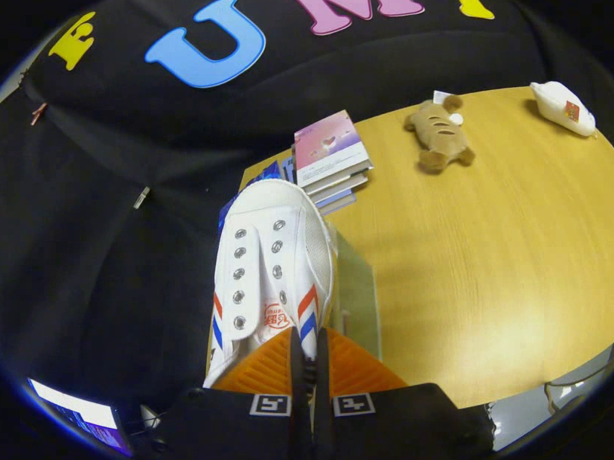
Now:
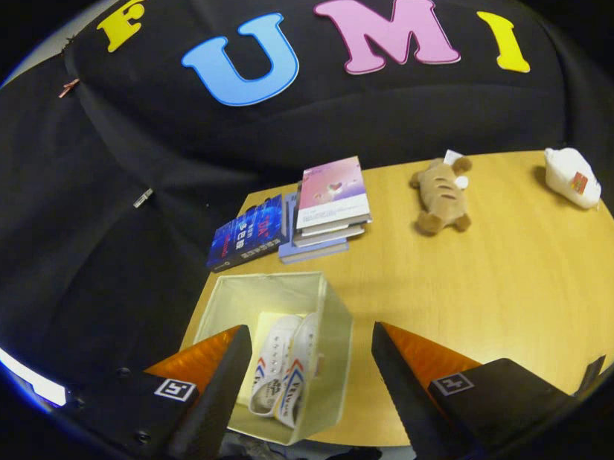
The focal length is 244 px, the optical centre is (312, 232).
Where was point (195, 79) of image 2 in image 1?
[163, 71]
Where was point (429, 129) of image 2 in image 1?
[410, 76]
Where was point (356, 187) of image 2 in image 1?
[350, 138]
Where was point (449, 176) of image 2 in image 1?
[443, 114]
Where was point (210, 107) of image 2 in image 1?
[185, 94]
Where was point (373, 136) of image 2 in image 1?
[356, 91]
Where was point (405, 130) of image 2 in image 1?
[387, 79]
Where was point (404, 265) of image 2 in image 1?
[417, 208]
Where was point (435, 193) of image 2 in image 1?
[432, 131]
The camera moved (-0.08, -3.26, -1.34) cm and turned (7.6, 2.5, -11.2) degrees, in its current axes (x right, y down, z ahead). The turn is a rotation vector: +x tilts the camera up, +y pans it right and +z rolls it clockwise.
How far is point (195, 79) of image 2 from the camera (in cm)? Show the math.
Same point in image 1: (163, 71)
Lens distortion: too large to triangulate
Depth by eye: about 54.3 cm
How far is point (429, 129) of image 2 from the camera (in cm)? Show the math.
Same point in image 1: (410, 76)
Lens distortion: too large to triangulate
Depth by eye: about 62.7 cm
